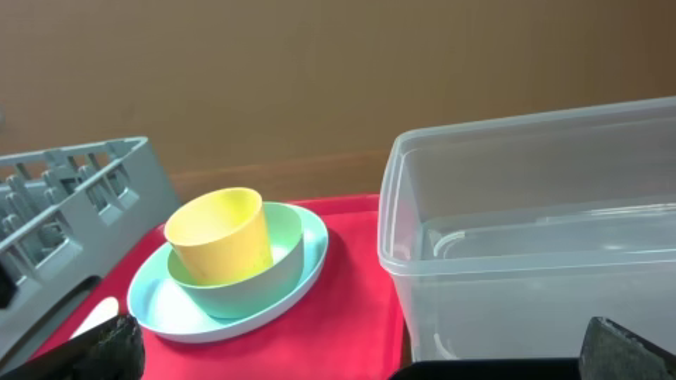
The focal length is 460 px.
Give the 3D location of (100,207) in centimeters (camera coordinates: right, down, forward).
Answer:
(-24.0, 1.7, 47.6)

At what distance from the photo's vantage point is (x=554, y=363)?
236 mm

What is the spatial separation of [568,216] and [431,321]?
0.691ft

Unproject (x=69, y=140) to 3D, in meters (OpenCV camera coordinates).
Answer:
(-0.414, -0.078, 0.723)

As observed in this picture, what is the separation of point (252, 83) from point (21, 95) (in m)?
0.36

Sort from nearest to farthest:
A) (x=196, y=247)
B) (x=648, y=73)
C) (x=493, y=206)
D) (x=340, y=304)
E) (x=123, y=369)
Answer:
(x=123, y=369) < (x=196, y=247) < (x=340, y=304) < (x=493, y=206) < (x=648, y=73)

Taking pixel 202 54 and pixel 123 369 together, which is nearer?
pixel 123 369

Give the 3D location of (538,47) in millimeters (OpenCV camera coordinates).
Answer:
(244, -174, 535)

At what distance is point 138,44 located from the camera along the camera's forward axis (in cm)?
62.5

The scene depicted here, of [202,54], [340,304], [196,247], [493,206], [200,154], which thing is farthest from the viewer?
[200,154]

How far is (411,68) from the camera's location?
57.5 centimetres

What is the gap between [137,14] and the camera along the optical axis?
1.986ft

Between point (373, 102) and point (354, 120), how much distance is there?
3.8 cm

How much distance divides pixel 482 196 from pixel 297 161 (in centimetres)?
31.6

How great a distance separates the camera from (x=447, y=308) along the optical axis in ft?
0.82

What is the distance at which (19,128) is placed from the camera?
72.9cm

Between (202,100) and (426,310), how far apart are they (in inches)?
19.77

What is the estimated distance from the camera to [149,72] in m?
0.64

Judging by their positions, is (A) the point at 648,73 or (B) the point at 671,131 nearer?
(B) the point at 671,131

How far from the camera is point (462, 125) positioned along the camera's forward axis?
380 mm

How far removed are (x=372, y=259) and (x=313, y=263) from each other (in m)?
0.06

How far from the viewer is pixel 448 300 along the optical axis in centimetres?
24.4

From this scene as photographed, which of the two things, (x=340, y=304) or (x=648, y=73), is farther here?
(x=648, y=73)
